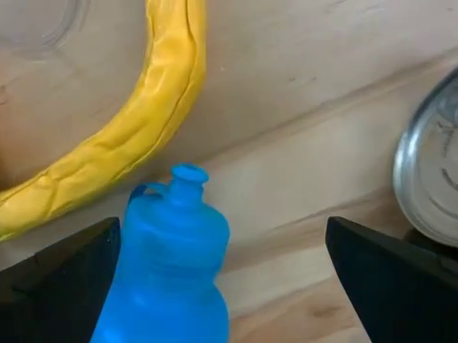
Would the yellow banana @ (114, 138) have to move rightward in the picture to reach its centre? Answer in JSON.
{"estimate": "yes"}
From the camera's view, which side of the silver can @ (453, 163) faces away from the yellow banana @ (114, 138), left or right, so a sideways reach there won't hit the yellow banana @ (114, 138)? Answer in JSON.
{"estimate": "right"}
